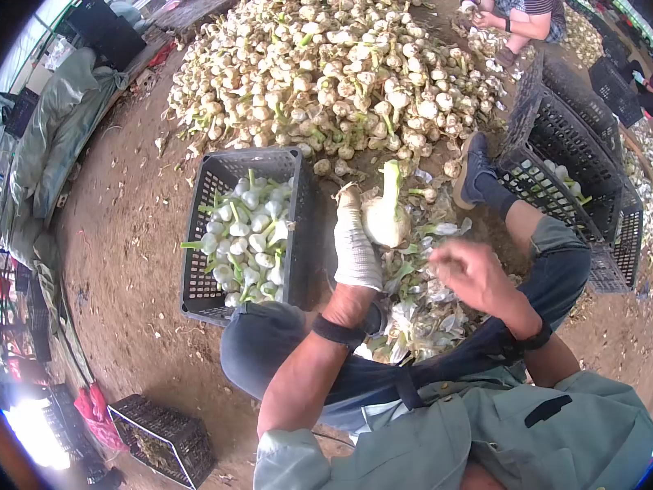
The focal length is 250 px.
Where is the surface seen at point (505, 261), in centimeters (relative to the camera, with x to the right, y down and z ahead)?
(60.9, 6.3, 69.5)

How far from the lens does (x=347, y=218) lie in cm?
28.5

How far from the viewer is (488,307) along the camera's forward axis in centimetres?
25.7

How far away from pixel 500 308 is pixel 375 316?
1.286ft

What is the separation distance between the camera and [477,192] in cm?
61.9

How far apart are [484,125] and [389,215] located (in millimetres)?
814

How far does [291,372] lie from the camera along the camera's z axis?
28.4 cm

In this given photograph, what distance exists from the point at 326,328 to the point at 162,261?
33.79 inches

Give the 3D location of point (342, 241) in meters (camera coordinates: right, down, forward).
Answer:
(0.019, -0.004, 0.292)

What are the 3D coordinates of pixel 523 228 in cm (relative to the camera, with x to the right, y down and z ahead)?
(48.0, -3.7, 47.1)

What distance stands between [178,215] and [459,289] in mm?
967

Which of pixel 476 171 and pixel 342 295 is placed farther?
pixel 476 171

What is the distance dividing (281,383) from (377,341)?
0.459 m

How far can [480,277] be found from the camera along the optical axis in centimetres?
26.5

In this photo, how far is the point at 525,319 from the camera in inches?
9.36

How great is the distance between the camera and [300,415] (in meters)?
0.267

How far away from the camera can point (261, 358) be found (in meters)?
0.300

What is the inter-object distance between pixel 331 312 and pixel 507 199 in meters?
0.573

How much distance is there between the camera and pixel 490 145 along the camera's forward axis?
719 mm
